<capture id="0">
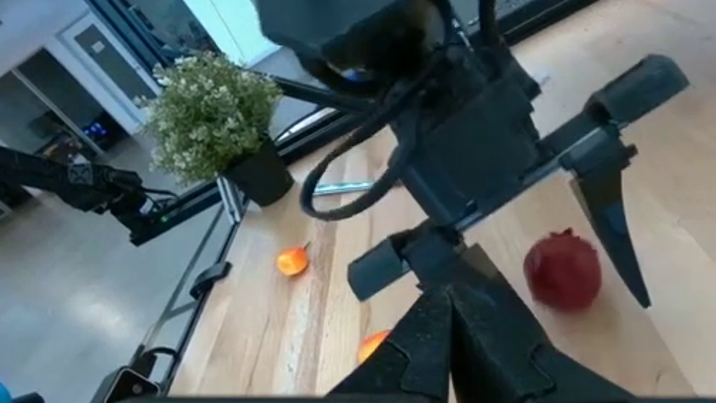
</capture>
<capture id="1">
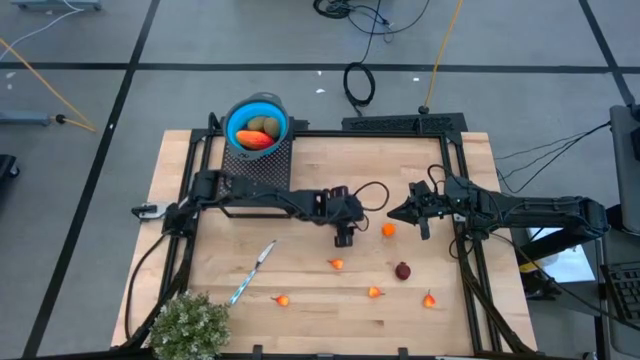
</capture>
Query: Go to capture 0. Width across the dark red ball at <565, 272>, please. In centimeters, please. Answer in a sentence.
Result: The dark red ball at <565, 272> has a width of 4.5 cm.
